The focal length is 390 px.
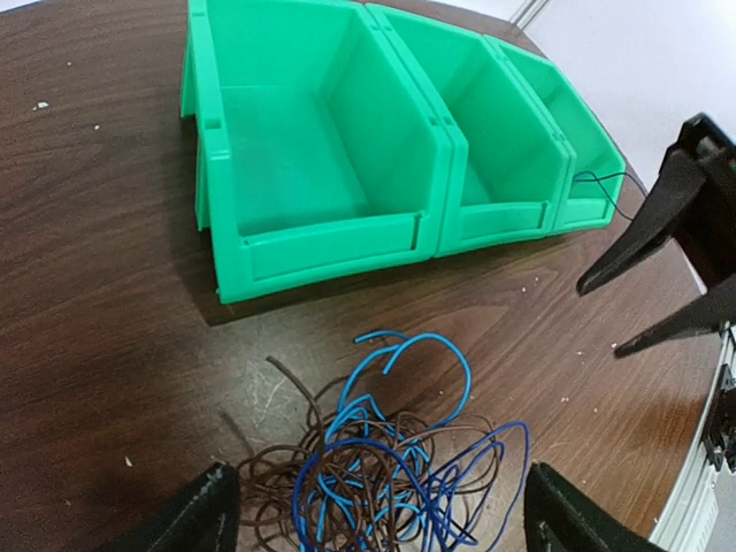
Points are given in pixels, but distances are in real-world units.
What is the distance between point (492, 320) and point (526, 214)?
0.08 metres

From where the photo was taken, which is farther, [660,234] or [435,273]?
[435,273]

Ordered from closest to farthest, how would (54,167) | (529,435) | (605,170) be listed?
(54,167) < (529,435) < (605,170)

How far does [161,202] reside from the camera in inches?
7.59

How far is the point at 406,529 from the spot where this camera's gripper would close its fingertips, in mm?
112

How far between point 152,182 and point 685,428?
1.828 ft

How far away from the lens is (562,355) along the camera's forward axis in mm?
278

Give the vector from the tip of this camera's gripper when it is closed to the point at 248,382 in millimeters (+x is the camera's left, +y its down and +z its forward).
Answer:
(64, -7, 86)

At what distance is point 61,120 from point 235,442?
231 millimetres

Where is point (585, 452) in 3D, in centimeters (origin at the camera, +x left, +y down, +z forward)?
(-16.1, 12.7, 25.1)

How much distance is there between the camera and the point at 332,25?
0.726 feet

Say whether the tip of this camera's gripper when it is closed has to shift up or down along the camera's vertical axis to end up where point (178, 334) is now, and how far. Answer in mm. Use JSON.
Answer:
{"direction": "up", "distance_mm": 30}

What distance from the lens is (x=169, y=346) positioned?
6.61 inches

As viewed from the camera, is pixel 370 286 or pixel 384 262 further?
pixel 370 286

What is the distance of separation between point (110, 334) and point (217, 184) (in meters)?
0.09

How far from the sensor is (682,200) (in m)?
0.13

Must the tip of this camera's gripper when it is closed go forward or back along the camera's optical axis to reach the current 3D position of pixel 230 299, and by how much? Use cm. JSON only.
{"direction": "forward", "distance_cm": 7.1}

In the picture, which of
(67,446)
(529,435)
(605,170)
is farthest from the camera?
(605,170)

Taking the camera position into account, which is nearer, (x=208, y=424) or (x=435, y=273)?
(x=208, y=424)

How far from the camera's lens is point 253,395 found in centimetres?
17.7

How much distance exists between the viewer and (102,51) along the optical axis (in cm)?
21.1

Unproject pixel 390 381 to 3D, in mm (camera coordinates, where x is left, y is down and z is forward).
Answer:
(-7, 52, 210)

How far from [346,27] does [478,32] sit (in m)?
0.38

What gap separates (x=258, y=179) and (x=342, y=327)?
0.10 meters

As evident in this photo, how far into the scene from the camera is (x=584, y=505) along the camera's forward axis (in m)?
0.07

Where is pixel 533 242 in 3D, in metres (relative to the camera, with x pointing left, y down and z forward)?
(-0.135, -0.040, 0.316)

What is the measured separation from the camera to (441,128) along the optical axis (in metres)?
0.19
